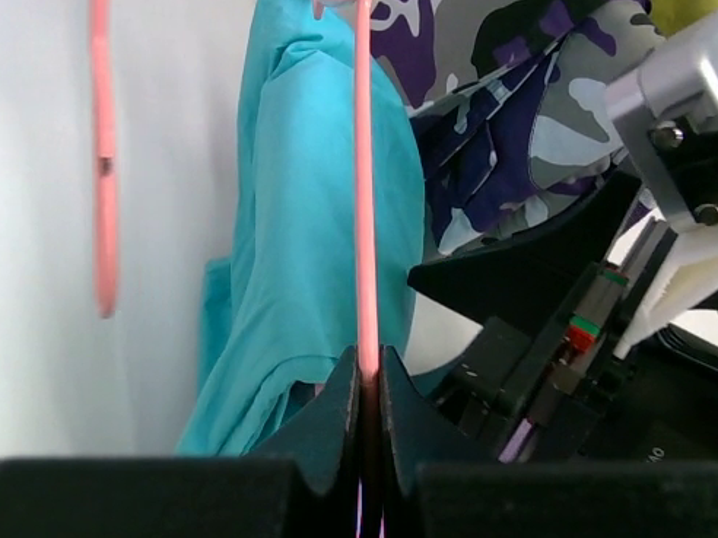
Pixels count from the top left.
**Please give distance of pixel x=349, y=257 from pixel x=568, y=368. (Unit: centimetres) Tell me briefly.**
Close to 12.3 cm.

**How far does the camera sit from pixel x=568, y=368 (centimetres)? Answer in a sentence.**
It's roughly 13.9 cm from the lens.

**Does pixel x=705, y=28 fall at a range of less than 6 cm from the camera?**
no

